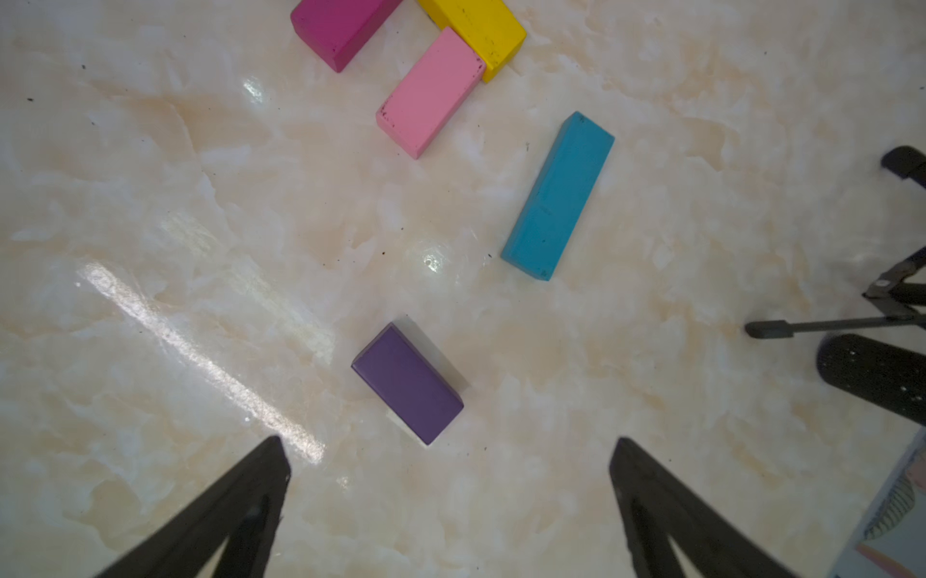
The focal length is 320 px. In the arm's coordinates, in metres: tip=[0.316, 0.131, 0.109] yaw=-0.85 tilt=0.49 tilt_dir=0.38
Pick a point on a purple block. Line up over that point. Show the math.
Purple block: at (406, 382)
Where the gripper would land: (427, 377)
Error right in the image ≈ -0.011 m
Error up in the image ≈ -0.002 m
Image right, in the arm's axes = (cos(yaw), sin(yaw)) = (cos(-0.85), sin(-0.85)) = (0.660, -0.751)
Image up, in the arm's axes = (-sin(yaw), cos(yaw)) = (0.751, 0.660)
Move = error right * image right + error up * image up = -0.011 * (0.660, -0.751) + (-0.002) * (0.751, 0.660) = (-0.009, 0.007) m
New position = tip + move = (0.316, 0.131) + (-0.009, 0.007) = (0.307, 0.138) m
Distance to move = sqrt((-0.009)^2 + 0.007^2) = 0.011 m
Lined up already (within 0.02 m)? 0.011 < 0.02, so yes
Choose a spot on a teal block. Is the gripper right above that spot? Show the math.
Teal block: at (558, 195)
Where the gripper would land: (427, 377)
Error right in the image ≈ 0.076 m
Error up in the image ≈ 0.098 m
Image right, in the arm's axes = (cos(yaw), sin(yaw)) = (cos(-0.85), sin(-0.85)) = (0.660, -0.751)
Image up, in the arm's axes = (-sin(yaw), cos(yaw)) = (0.751, 0.660)
Move = error right * image right + error up * image up = 0.076 * (0.660, -0.751) + 0.098 * (0.751, 0.660) = (0.124, 0.008) m
New position = tip + move = (0.316, 0.131) + (0.124, 0.008) = (0.440, 0.139) m
Distance to move = sqrt(0.124^2 + 0.008^2) = 0.124 m
Lined up (within 0.02 m)? 0.124 >= 0.02, so no
